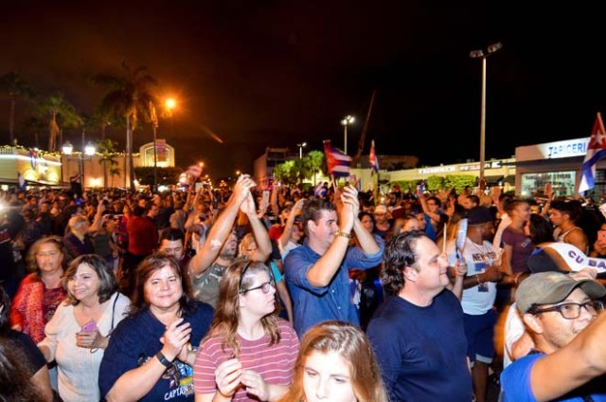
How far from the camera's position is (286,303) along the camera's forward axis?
5199mm

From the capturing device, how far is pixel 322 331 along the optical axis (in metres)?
2.10

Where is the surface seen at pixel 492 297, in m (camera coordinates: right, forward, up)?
(2.30, 5.23, -1.17)

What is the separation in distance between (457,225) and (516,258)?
2.10 metres

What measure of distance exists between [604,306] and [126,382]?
8.87 feet

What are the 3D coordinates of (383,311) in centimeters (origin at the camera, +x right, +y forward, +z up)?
(53, 288, -74)

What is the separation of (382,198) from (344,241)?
11.5m

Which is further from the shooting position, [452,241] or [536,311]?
[452,241]

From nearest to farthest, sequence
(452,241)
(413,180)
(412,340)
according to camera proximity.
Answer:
1. (412,340)
2. (452,241)
3. (413,180)

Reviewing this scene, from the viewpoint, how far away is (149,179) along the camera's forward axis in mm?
74375

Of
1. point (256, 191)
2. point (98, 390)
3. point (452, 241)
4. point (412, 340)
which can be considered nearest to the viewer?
point (412, 340)

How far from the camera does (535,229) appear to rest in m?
5.63

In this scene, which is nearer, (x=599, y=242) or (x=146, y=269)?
(x=146, y=269)

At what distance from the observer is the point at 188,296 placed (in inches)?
129

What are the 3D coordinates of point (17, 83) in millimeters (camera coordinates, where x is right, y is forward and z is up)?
(-43132, 65188, 17668)

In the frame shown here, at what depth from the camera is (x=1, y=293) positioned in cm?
281

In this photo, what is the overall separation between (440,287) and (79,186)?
56.7 feet

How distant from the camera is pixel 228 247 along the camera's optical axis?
4.58m

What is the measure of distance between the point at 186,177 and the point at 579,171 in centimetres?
2399

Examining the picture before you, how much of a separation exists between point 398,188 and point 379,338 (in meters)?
15.6

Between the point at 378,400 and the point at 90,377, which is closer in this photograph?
the point at 378,400

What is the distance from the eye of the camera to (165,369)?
2617mm

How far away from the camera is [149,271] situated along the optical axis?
311cm
